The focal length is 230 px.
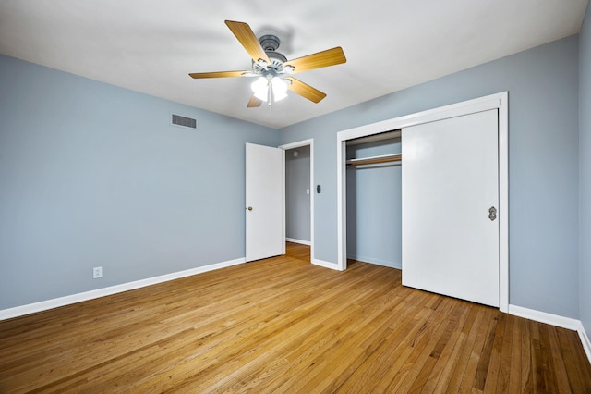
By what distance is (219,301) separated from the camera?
2682 millimetres

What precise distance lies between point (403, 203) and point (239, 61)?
261cm

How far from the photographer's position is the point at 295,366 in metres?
1.64

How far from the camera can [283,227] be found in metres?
4.83

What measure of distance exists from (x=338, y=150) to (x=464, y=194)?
6.01ft

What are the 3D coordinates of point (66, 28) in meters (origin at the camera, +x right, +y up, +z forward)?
(-1.93, 1.42, 1.98)

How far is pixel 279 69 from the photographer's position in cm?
212

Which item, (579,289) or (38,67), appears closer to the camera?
(579,289)

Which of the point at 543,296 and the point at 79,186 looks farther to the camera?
the point at 79,186

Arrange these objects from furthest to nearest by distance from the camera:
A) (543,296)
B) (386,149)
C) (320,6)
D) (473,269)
(386,149) > (473,269) > (543,296) > (320,6)

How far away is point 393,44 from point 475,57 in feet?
3.12

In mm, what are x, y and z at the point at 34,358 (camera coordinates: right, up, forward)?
(-1965, -1214, 1764)

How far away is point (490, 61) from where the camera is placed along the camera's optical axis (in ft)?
8.10

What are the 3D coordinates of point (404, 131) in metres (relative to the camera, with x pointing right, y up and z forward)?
(1.44, 0.86, 3.08)

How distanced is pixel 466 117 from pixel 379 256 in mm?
2444

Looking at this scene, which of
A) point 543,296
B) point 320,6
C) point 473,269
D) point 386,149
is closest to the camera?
point 320,6

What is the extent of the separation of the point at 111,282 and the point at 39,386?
156 cm

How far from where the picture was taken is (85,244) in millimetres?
2750

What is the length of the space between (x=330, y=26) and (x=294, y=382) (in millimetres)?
2666

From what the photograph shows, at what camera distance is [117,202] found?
299cm

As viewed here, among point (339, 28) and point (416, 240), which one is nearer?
point (339, 28)

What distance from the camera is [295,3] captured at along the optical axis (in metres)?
1.72

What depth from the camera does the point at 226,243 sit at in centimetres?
405
